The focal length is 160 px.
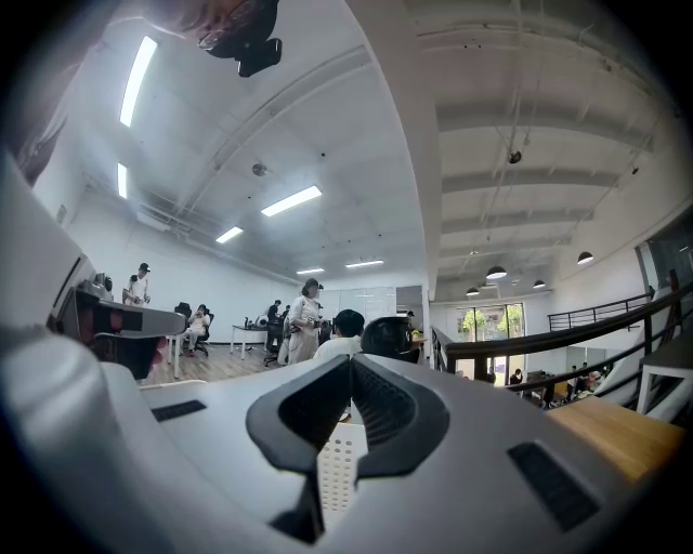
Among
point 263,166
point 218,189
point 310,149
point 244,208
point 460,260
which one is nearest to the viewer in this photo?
point 263,166

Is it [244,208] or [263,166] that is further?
[244,208]

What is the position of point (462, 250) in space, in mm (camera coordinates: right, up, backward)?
(3820, 805, -4952)

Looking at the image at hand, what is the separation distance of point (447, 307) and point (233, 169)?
283.48 inches

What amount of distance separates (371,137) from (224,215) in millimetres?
4143

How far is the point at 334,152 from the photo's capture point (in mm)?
2262

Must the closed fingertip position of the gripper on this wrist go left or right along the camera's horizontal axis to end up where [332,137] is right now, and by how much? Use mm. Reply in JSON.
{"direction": "left", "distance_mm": 270}

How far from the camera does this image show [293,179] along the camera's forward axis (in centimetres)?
278.0

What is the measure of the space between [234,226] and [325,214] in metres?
2.109

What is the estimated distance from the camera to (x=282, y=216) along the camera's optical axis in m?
3.945

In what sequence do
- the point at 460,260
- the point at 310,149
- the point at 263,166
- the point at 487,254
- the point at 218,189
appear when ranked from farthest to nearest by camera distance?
1. the point at 460,260
2. the point at 487,254
3. the point at 218,189
4. the point at 310,149
5. the point at 263,166

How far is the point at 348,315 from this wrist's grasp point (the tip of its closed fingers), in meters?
0.964

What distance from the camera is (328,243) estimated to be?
17.771ft

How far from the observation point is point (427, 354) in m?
4.576

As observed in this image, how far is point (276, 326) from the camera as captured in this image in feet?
11.504

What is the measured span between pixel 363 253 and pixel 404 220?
89.95 inches

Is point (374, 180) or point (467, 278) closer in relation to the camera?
point (374, 180)

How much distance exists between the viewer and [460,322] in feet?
16.648

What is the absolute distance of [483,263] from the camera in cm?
531.2

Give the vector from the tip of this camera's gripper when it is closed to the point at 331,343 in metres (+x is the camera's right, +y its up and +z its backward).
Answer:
(-0.108, -0.356, -0.803)

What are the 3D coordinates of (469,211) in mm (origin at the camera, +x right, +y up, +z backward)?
(2955, 1567, -3434)

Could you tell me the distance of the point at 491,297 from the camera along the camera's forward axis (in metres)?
5.101

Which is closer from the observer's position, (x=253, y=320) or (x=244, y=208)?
(x=244, y=208)

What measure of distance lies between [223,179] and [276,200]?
1224mm

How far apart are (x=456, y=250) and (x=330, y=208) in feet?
14.405

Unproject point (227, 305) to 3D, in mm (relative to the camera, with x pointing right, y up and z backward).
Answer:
(-3836, -989, -4321)

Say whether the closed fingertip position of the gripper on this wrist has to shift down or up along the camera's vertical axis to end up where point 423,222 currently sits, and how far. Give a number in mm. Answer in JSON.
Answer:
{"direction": "up", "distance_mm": 603}
